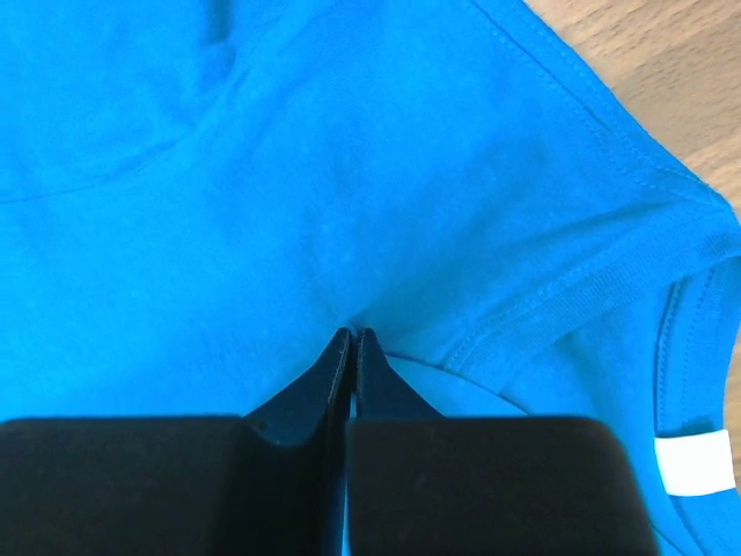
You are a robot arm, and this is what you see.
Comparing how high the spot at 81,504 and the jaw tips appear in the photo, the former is lower.
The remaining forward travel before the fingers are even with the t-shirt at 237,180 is 4 centimetres.
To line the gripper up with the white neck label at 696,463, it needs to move 12 centimetres right.
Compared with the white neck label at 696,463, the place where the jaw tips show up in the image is higher.
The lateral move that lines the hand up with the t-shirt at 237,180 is 4 centimetres left.
